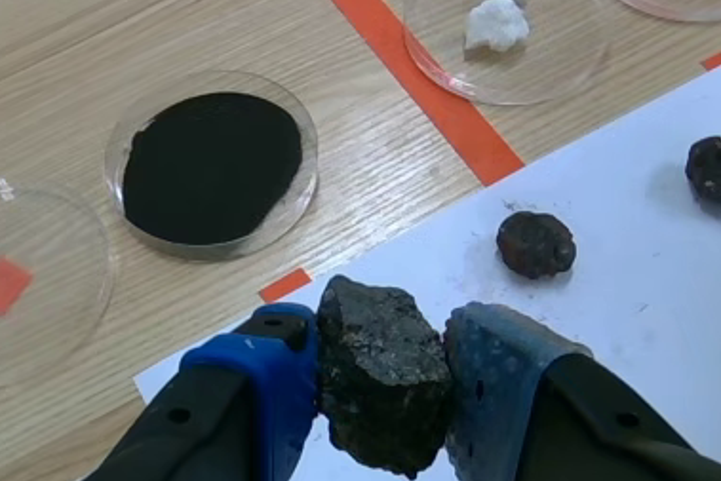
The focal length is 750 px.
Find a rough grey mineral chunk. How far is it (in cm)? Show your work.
Position in the image: (383, 371)
Endpoints: (383, 288), (388, 469)
Size in the image = √((388 − 383)² + (469 − 288)²) = 181 px
Actual size ≈ 3.6 cm
Depth = focal length × actual size ÷ size in the image = 750 × 3.6 ÷ 181 = 14.9 cm
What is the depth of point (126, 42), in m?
0.35
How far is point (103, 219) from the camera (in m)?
0.31
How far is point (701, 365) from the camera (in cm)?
26.7
